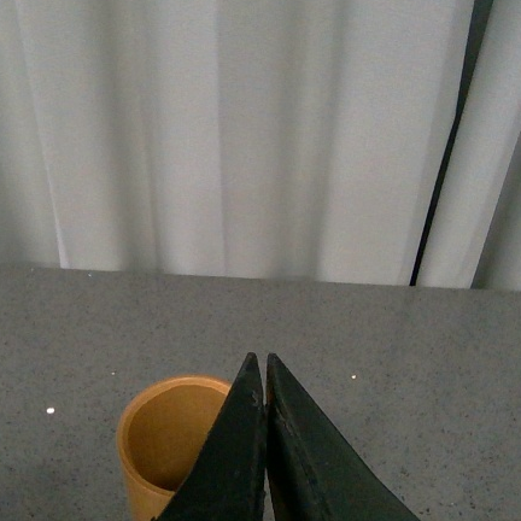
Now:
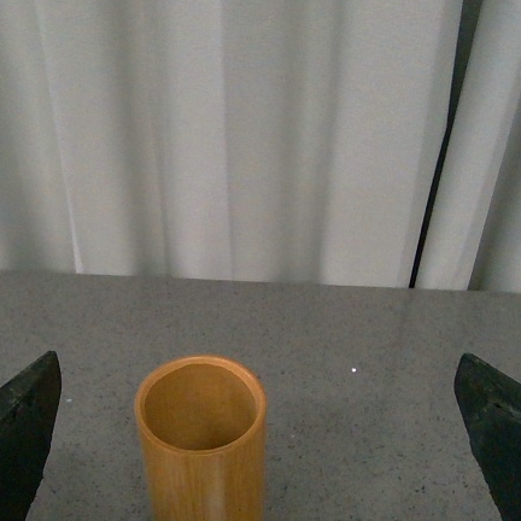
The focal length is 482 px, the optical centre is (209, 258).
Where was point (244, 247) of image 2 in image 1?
[238, 243]
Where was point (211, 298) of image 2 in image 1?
[203, 297]
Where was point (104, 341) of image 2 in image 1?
[89, 344]
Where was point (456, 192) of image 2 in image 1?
[463, 187]
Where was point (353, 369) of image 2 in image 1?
[353, 376]
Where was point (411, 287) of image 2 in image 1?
[413, 285]
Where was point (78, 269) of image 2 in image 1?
[63, 264]
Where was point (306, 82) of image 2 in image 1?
[307, 68]
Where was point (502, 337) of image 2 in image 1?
[508, 340]
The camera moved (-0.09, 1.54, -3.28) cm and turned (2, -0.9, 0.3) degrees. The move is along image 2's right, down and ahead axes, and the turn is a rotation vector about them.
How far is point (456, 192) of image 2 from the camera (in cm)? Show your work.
Match in image 1: (463, 187)
Lens distortion: small
With the camera's turn undone = (463, 187) rotated by (-2, 0.9, -0.3) degrees = (471, 202)
Parallax in x = 471 - 456 = 15 px
Pixels from centre = 471 - 209 = 262 px
Depth = (focal length * move right - pixels from centre * move ahead) / parallax = (482 * (-0.09) - 262 * (-3.28)) / 15 = (-43.38 - (-859.36)) / 15 = 815.98 / 15 = 54.4 cm
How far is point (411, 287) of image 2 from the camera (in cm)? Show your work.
Match in image 1: (413, 285)
Lens distortion: small
With the camera's turn undone = (413, 285) rotated by (-2, 0.9, -0.3) degrees = (423, 301)
Parallax in y = 301 - 287 = 14 px
Pixels from centre = 301 - 258 = 43 px
Depth = (focal length * move down - pixels from centre * move ahead) / parallax = (482 * 1.54 - 43 * (-3.28)) / 14 = (742.28 - (-141.04)) / 14 = 883.32 / 14 = 63.1 cm
